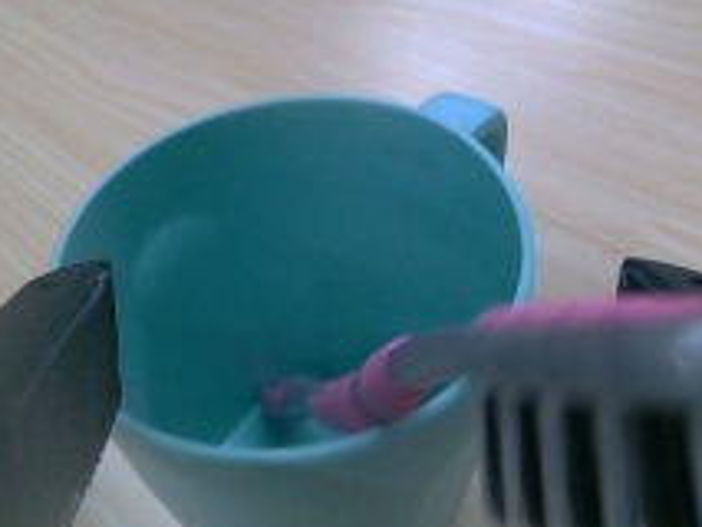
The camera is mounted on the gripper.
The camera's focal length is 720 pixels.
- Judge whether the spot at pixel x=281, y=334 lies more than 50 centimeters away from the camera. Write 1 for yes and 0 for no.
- 0
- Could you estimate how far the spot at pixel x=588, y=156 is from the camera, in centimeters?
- 29.1 centimeters
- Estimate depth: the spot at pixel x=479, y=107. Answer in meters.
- 0.169 meters
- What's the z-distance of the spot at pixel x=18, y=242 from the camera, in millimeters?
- 280 millimeters
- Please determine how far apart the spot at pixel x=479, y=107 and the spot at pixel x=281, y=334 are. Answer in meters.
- 0.080 meters
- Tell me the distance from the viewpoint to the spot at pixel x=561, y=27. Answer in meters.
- 0.356 meters
